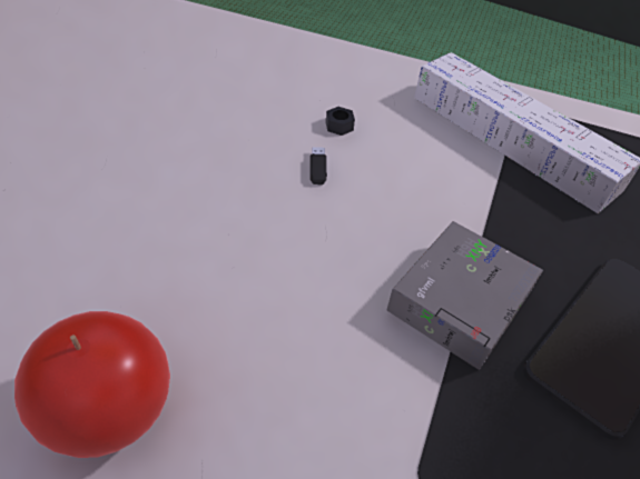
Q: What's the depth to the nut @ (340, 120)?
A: 20.6 in
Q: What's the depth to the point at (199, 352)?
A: 14.3 in
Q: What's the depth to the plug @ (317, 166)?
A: 19.0 in
